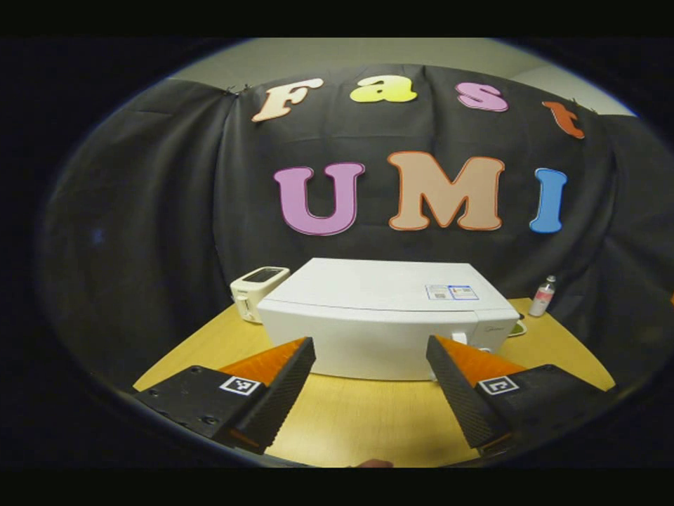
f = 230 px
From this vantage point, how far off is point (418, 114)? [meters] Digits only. 0.546
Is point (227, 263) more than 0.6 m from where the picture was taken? yes
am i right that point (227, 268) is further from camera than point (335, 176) yes
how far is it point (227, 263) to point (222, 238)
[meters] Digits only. 0.111
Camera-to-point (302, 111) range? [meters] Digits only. 0.636
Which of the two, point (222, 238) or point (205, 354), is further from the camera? point (222, 238)
